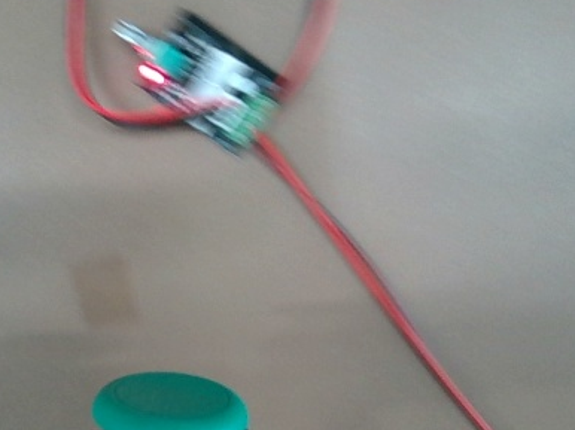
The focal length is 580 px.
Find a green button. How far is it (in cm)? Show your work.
Location: (172, 418)
Opposite edges: (94, 418), (248, 418)
Apparent size = 248 − 94 = 154 px
Real size ≈ 3.7 cm
Depth = focal length × real size / apparent size = 580 × 3.7 / 154 = 13.9 cm
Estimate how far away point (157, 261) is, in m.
0.240
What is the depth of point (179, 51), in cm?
21.7
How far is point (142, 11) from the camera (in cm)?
22.4
